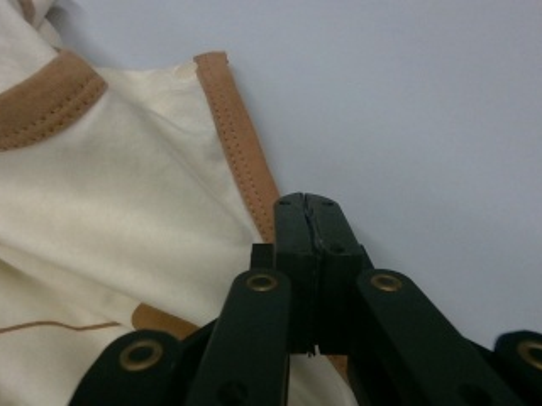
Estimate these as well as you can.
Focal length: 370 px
point (70, 102) distance from viewpoint ... 13.1cm
depth order point (183, 92) vs point (320, 198) - farther ... point (183, 92)
point (68, 109) depth value ... 13.0cm
point (110, 65) distance to camera ... 13.7cm
range to point (478, 102) ... 14.8cm
